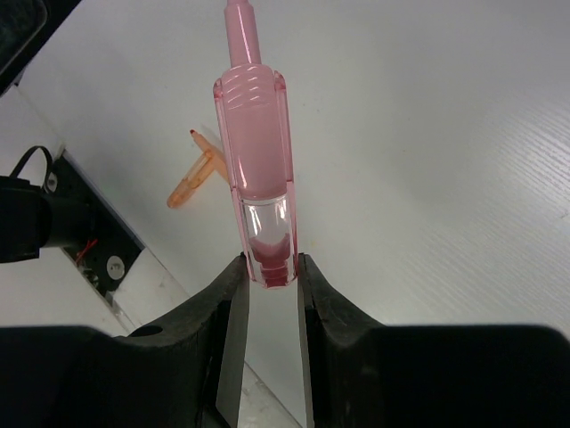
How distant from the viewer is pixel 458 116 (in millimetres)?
276

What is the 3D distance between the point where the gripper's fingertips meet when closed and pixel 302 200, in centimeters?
18.8

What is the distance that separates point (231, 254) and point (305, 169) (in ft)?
0.385

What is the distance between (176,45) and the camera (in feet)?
1.307

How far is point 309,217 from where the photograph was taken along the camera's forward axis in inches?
12.98

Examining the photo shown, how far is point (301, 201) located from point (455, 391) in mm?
304

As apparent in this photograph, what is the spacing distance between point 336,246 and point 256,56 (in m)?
0.219

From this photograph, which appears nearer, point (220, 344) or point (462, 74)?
point (220, 344)

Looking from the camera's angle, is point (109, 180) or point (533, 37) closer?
point (533, 37)

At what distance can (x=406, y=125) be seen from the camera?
29.2 centimetres

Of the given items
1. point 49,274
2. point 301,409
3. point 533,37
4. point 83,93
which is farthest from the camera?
point 49,274

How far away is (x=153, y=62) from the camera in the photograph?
413 millimetres

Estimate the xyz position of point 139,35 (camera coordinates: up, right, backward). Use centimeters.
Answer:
(22.0, -17.9, -42.3)

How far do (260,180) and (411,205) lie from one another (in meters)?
0.198

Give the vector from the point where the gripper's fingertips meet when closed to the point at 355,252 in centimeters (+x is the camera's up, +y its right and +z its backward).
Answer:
(-1.2, 6.6, -16.2)

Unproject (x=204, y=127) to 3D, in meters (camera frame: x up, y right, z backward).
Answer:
(0.097, -0.089, -0.381)

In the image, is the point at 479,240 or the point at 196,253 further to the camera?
the point at 196,253

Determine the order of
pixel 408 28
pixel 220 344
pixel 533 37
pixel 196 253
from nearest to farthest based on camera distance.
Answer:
pixel 220 344
pixel 533 37
pixel 408 28
pixel 196 253

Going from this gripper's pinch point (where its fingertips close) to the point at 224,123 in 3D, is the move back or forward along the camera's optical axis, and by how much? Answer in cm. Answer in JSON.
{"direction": "back", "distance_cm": 2.4}

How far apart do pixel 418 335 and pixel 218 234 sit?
0.350 meters

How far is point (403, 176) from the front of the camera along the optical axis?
11.56 inches

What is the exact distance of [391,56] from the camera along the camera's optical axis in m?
0.298

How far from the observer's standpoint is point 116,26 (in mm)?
441

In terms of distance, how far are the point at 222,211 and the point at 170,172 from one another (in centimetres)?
8.5

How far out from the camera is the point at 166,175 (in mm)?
404

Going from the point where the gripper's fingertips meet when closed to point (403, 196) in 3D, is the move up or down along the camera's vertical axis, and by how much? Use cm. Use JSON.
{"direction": "up", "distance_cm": 3.6}

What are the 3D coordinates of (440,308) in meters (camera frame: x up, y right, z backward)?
(-0.073, 0.123, -0.281)
